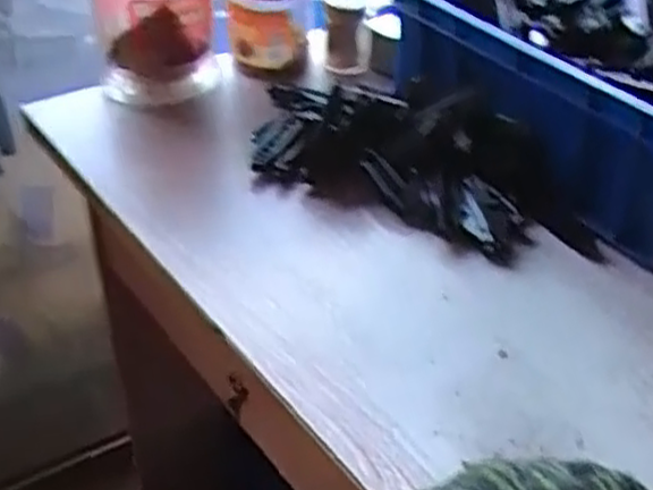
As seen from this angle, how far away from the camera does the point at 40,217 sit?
51.74 inches

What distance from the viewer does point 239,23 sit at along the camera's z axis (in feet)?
2.619

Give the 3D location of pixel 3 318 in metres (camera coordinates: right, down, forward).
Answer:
(-0.515, 0.117, 1.410)

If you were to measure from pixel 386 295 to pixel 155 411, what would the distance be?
846mm

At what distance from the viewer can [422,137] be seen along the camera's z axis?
68.9 cm

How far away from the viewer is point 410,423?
511 mm

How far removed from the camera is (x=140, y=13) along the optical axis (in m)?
0.743

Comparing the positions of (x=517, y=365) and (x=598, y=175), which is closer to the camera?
(x=517, y=365)

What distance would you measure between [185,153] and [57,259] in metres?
0.729

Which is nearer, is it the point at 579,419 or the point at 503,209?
the point at 579,419

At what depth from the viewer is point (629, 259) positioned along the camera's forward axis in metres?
0.631

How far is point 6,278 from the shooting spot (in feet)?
4.525

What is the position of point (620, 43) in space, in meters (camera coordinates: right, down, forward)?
(0.259, -0.177, 0.711)

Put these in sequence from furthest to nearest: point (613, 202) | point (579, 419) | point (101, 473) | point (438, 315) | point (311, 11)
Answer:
point (101, 473)
point (311, 11)
point (613, 202)
point (438, 315)
point (579, 419)

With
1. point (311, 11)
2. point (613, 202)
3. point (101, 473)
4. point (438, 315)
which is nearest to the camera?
point (438, 315)

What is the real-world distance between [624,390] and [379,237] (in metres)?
0.222

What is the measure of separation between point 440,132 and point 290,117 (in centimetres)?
14.6

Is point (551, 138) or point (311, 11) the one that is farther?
point (311, 11)

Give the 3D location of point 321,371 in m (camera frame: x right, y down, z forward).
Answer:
(-0.003, 0.082, 0.549)

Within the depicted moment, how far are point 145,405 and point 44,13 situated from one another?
23.60 inches

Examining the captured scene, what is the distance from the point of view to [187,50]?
2.667ft

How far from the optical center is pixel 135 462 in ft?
4.426

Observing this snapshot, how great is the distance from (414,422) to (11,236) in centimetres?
98.8
